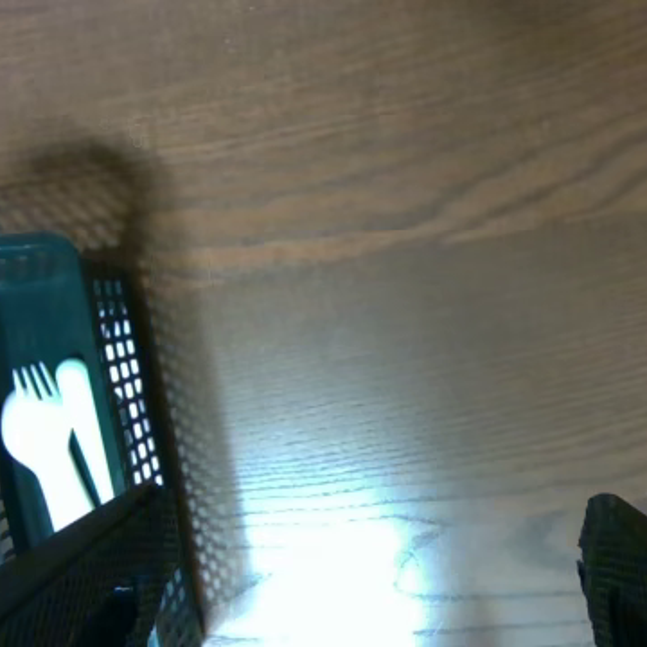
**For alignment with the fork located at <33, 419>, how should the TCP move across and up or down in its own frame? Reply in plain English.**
The alignment correction needed for the fork located at <33, 419> in gripper coordinates is 21.9cm left and 14.0cm down.

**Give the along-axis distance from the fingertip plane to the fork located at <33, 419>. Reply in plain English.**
Counting only the direction the gripper points, the fork located at <33, 419> is ahead of the jaw tips by 23.7cm.

